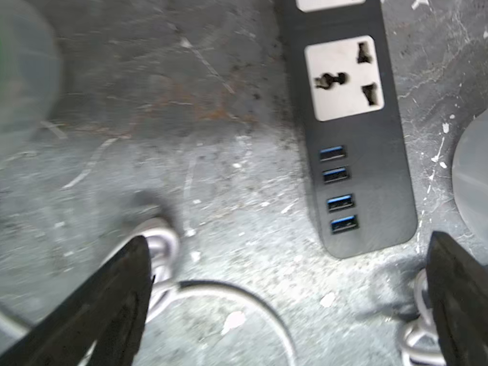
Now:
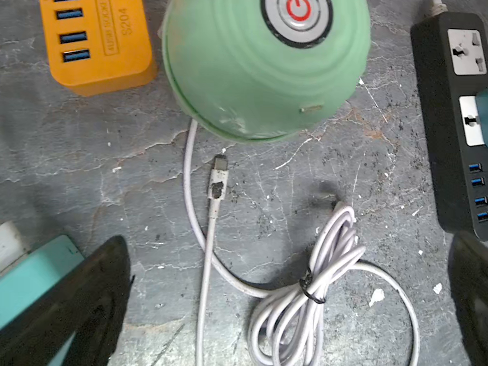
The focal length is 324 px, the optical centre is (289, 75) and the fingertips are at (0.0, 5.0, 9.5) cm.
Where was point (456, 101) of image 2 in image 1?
[302, 55]
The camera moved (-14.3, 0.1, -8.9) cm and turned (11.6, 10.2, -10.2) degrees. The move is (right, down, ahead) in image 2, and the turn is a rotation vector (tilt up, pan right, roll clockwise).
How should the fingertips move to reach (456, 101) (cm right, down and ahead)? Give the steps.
Same point in image 1: (302, 55)
Lens distortion: small
With the camera's turn undone = (302, 55) rotated by (-11.6, -10.2, 10.2) degrees = (241, 118)
Parallax in x = 241 − 456 = -215 px
Pixels from centre = 241 − 289 = -48 px
Depth = (focal length × move right − pixels from centre × move ahead) ÷ parallax = (324 × (-14.3) − (-48) × (-8.9)) ÷ (-215) = (-4633.2 − 427.2) ÷ (-215) = -5060.4 ÷ (-215) = 23.5 cm
Right of the camera = (x − centre x) × depth ÷ focal length = (456 − 289) × 23.5 ÷ 324 = 12.1 cm
Down from the camera = (y − centre y) × depth ÷ focal length = (101 − 75) × 23.5 ÷ 324 = 1.9 cm
From the fingertips = (right, down, depth) − fingertips = (12.1, 1.9, 23.5) − (0.0, 5.0, 9.5) = (12.1, -3.1, 14.0) cm
Between the fingers? no
